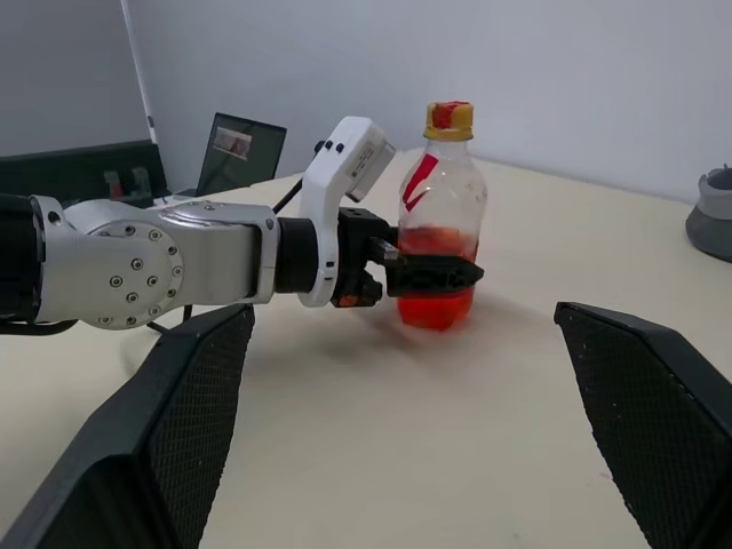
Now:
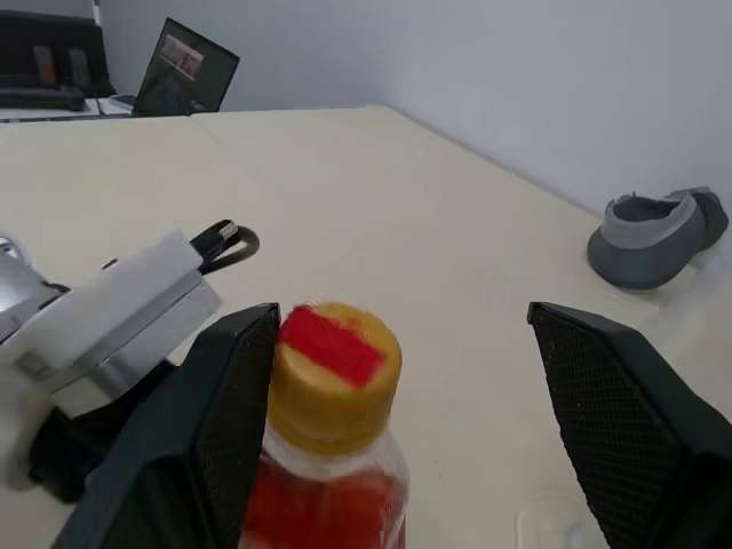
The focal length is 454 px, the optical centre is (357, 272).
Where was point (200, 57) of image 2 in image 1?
[249, 138]
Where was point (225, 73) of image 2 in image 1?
[275, 145]
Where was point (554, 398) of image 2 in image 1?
on the gripper
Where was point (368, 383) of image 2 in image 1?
moved
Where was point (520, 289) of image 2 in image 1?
[624, 281]
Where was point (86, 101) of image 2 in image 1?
[154, 200]
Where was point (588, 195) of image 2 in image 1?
[665, 183]
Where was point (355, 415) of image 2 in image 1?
moved
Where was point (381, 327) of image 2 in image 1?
moved
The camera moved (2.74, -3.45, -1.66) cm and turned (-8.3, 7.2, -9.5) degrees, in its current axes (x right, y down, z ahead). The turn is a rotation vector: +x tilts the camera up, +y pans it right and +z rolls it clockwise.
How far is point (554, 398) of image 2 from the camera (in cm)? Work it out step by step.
Match in image 1: it moves with the camera, so can't triangulate
Depth by eye ~ 9.1 cm
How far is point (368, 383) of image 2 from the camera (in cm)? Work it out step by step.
Match in image 1: it moved, so can't triangulate
Depth by eye ~ 9.1 cm
